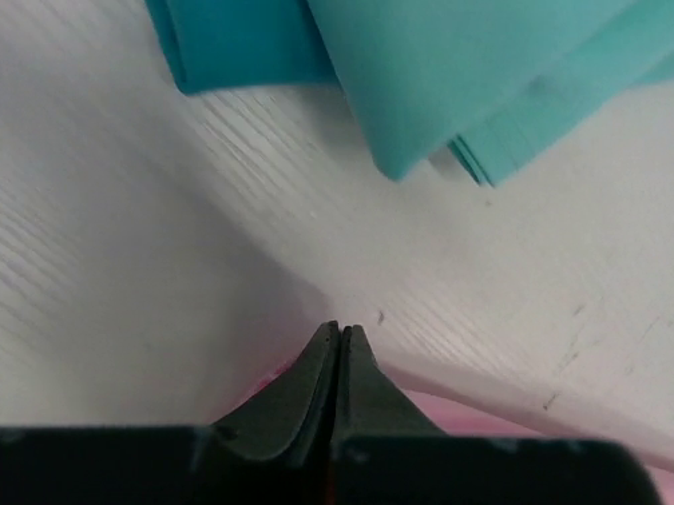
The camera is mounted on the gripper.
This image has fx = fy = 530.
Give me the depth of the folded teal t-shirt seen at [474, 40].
10.9 centimetres
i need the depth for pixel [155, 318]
15.2 centimetres
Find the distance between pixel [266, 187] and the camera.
15.2 centimetres
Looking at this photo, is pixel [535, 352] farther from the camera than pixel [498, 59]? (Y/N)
Y
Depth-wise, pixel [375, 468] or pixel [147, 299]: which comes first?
pixel [375, 468]
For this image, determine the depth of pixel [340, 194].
16.0 centimetres
